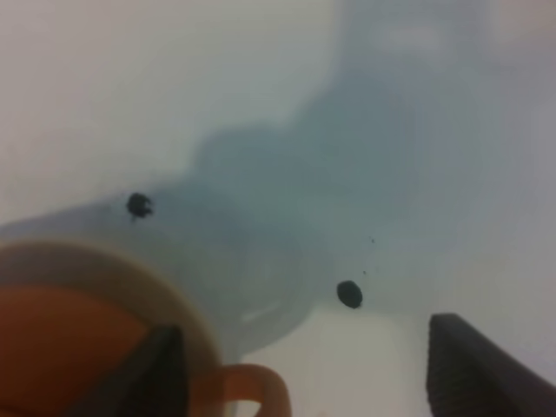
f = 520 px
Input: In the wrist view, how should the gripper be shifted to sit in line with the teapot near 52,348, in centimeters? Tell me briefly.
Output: 6.8 cm to the left and 1.8 cm down, roughly.
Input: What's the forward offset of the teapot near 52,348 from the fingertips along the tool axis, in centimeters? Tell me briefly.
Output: 2.4 cm ahead.
